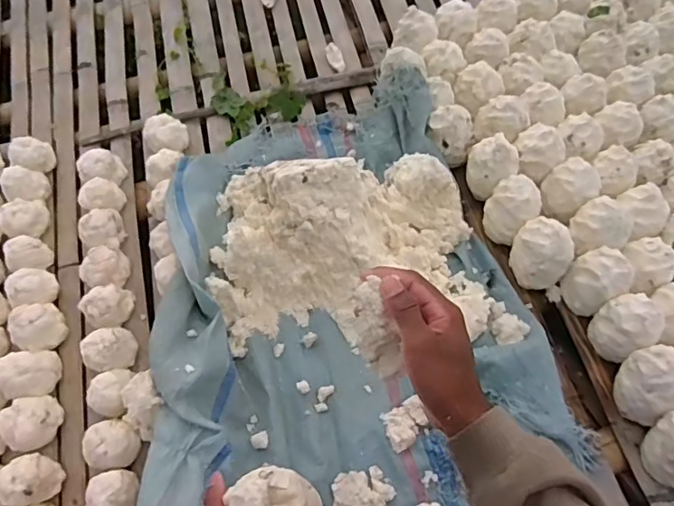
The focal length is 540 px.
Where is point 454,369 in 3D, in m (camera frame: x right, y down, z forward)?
(0.091, 0.091, 0.416)

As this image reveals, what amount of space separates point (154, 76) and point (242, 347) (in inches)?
24.81

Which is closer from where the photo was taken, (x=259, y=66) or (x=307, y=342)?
(x=307, y=342)

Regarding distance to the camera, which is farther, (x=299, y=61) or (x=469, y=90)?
(x=299, y=61)

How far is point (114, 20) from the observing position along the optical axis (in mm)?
1204

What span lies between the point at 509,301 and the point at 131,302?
60.5 cm

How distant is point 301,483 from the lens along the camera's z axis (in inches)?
22.31

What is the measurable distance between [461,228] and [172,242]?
0.472 meters

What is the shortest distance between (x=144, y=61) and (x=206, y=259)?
524 millimetres

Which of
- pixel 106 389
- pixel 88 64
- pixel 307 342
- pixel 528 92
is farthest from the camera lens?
pixel 88 64

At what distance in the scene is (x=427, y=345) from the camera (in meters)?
0.415

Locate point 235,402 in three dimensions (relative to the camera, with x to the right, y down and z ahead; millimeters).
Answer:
(-147, 217, 779)

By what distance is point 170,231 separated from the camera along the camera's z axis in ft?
2.784

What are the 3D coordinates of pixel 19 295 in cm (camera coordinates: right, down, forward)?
(-48.5, 6.6, 83.2)

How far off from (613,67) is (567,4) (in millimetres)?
193

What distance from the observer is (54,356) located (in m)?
0.816

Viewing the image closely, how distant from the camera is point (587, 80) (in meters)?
0.994

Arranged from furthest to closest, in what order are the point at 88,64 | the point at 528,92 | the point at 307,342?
the point at 88,64 → the point at 528,92 → the point at 307,342

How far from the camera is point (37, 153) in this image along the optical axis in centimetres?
98.1

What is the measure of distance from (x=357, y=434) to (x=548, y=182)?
516 mm

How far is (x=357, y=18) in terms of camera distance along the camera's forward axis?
1207 millimetres

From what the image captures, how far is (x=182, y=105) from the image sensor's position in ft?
3.553
